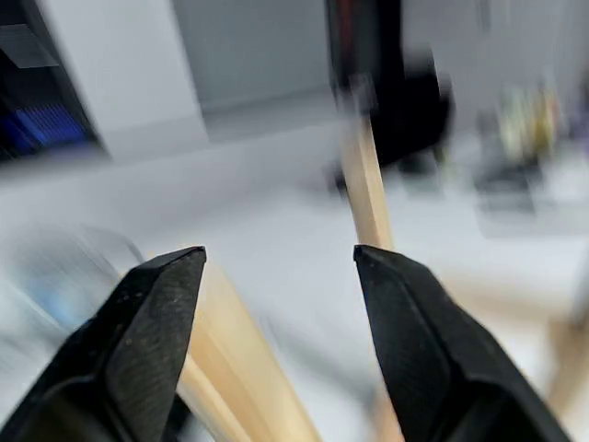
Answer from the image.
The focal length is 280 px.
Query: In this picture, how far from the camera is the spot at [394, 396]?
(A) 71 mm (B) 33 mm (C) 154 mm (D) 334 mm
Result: (A) 71 mm
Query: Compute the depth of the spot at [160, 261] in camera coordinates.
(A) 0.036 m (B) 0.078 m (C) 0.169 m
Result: (B) 0.078 m
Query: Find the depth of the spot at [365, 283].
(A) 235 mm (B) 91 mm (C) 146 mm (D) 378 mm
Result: (B) 91 mm
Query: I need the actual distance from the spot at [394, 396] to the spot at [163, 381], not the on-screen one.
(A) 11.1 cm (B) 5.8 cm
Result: (B) 5.8 cm
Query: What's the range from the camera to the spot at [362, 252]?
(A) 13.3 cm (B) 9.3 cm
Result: (B) 9.3 cm
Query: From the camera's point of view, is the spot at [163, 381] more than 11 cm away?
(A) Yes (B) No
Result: (B) No
